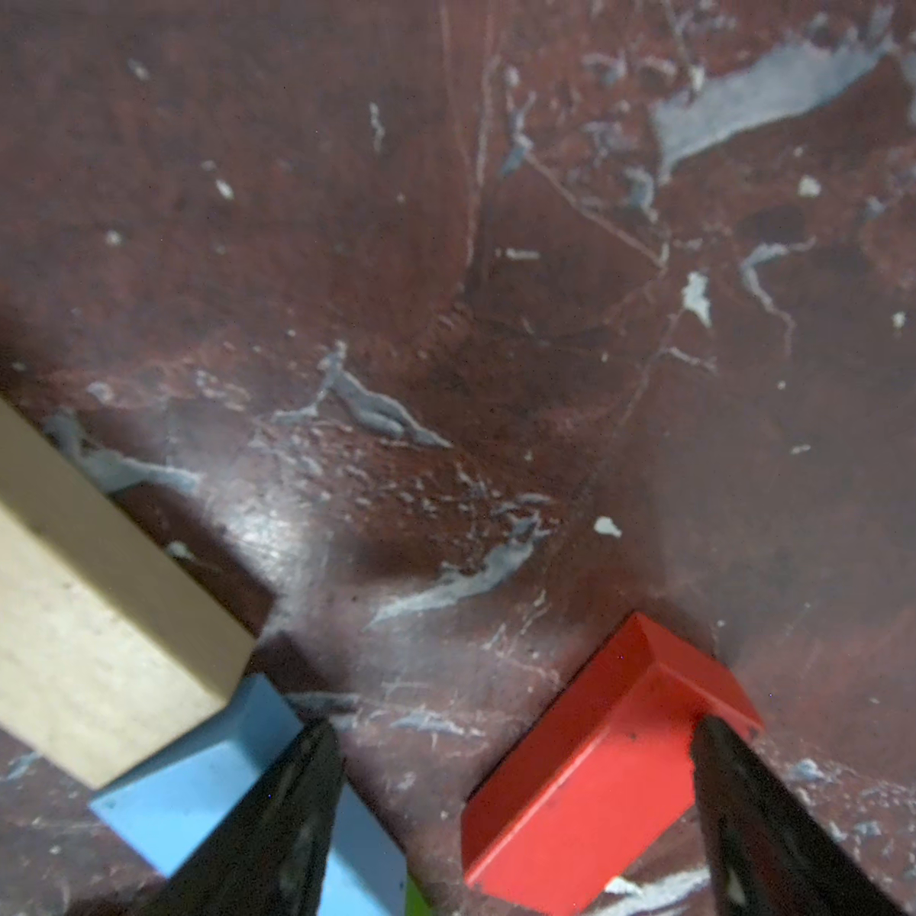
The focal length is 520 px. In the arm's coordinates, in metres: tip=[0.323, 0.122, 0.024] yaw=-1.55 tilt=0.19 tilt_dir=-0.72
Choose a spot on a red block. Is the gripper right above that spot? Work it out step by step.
Red block: pixel (592, 760)
Where the gripper would land: (508, 689)
Gap right in the picture ~ 0.014 m
Gap up in the picture ~ -0.004 m
Picture right, in the arm's axes = (cos(yaw), sin(yaw)) = (cos(-1.55), sin(-1.55)) = (0.021, -1.000)
Picture up, in the arm's axes = (-sin(yaw), cos(yaw)) = (1.000, 0.021)
Move = gap right * picture right + gap up * picture up = 0.014 * (0.021, -1.000) + (-0.004) * (1.000, 0.021) = (-0.004, -0.014) m
New position = tip + move = (0.323, 0.122) + (-0.004, -0.014) = (0.319, 0.108) m
Distance to move = sqrt((-0.004)**2 + (-0.014)**2) = 0.015 m
Lined up (within 0.02 m)? 0.015 < 0.02, so yes
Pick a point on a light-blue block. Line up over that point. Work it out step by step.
Light-blue block: pixel (188, 787)
Where the gripper would land: (508, 689)
Gap right in the picture ~ -0.057 m
Gap up in the picture ~ -0.001 m
Picture right, in the arm's axes = (cos(yaw), sin(yaw)) = (cos(-1.55), sin(-1.55)) = (0.021, -1.000)
Picture up, in the arm's axes = (-sin(yaw), cos(yaw)) = (1.000, 0.021)
Move = gap right * picture right + gap up * picture up = -0.057 * (0.021, -1.000) + (-0.001) * (1.000, 0.021) = (-0.002, 0.057) m
New position = tip + move = (0.323, 0.122) + (-0.002, 0.057) = (0.321, 0.179) m
Distance to move = sqrt((-0.002)**2 + 0.057**2) = 0.057 m
Lined up before moving (within 0.02 m)? 0.057 >= 0.02, so no
